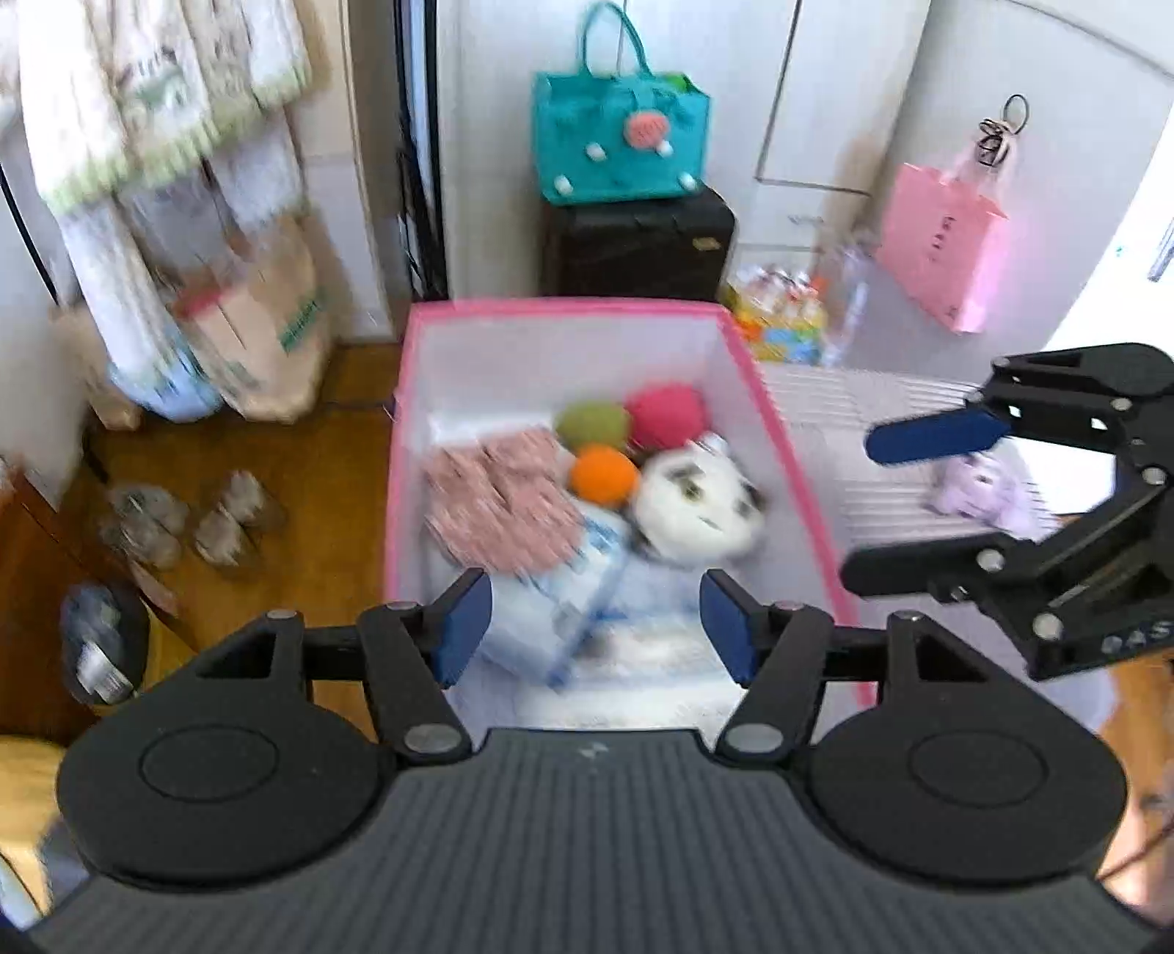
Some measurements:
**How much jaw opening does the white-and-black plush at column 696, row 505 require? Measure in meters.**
0.069

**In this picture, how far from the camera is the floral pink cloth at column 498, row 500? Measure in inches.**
12.2

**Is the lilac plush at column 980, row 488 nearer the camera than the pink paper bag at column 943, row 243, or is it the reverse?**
lilac plush

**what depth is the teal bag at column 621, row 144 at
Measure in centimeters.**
79.7

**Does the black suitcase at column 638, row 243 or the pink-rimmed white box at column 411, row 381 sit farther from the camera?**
black suitcase

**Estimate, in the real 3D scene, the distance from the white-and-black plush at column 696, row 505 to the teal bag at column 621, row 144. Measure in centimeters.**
73.5

